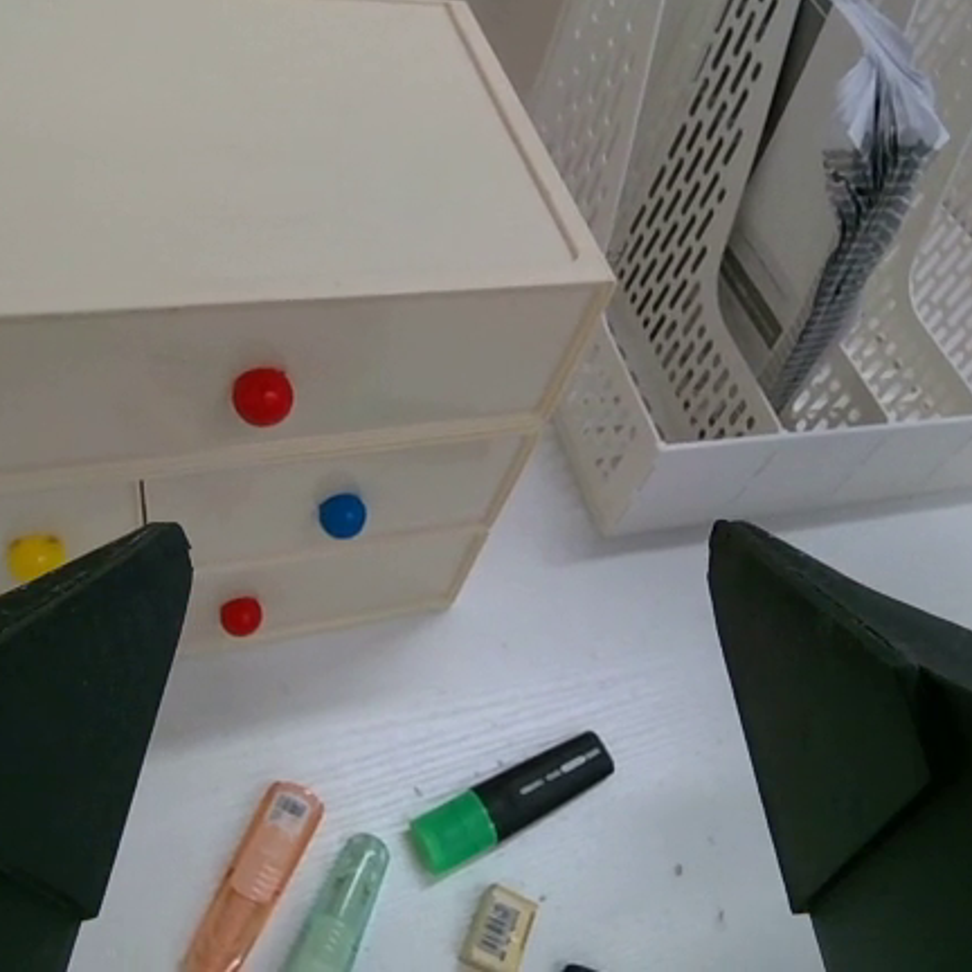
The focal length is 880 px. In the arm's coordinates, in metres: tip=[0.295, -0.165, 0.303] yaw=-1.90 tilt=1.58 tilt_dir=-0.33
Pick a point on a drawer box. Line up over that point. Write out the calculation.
Drawer box: at (248, 511)
Spot straight below the gripper: (297, 916)
Error right in the picture ≈ -0.043 m
Error up in the picture ≈ 0.113 m
Picture right, in the arm's axes = (cos(yaw), sin(yaw)) = (cos(-1.90), sin(-1.90)) = (-0.323, -0.946)
Picture up, in the arm's axes = (-sin(yaw), cos(yaw)) = (0.946, -0.323)
Move = error right × picture right + error up × picture up = -0.043 × (-0.323, -0.946) + 0.113 × (0.946, -0.323) = (0.121, 0.004) m
New position = tip + move = (0.295, -0.165) + (0.121, 0.004) = (0.416, -0.161) m
Distance to move = √(0.121² + 0.004²) = 0.121 m
Lined up already (within 0.02 m)? 0.121 ≥ 0.02, so no
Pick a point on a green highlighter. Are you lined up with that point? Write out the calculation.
Green highlighter: at (338, 921)
Spot straight below the gripper: (297, 916)
Error right in the picture ≈ 0.017 m
Error up in the picture ≈ -0.003 m
Picture right, in the arm's axes = (cos(yaw), sin(yaw)) = (cos(-1.90), sin(-1.90)) = (-0.323, -0.946)
Picture up, in the arm's axes = (-sin(yaw), cos(yaw)) = (0.946, -0.323)
Move = error right × picture right + error up × picture up = 0.017 × (-0.323, -0.946) + (-0.003) × (0.946, -0.323) = (-0.008, -0.015) m
New position = tip + move = (0.295, -0.165) + (-0.008, -0.015) = (0.287, -0.180) m
Distance to move = √((-0.008)² + (-0.015)²) = 0.017 m
Lined up (within 0.02 m)? 0.017 < 0.02, so yes
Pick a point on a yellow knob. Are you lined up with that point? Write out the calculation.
Yellow knob: at (32, 554)
Spot straight below the gripper: (297, 916)
Error right in the picture ≈ -0.112 m
Error up in the picture ≈ 0.084 m
Picture right, in the arm's axes = (cos(yaw), sin(yaw)) = (cos(-1.90), sin(-1.90)) = (-0.323, -0.946)
Picture up, in the arm's axes = (-sin(yaw), cos(yaw)) = (0.946, -0.323)
Move = error right × picture right + error up × picture up = -0.112 × (-0.323, -0.946) + 0.084 × (0.946, -0.323) = (0.116, 0.079) m
New position = tip + move = (0.295, -0.165) + (0.116, 0.079) = (0.411, -0.086) m
Distance to move = √(0.116² + 0.079²) = 0.140 m
Lined up (within 0.02 m)? 0.140 ≥ 0.02, so no
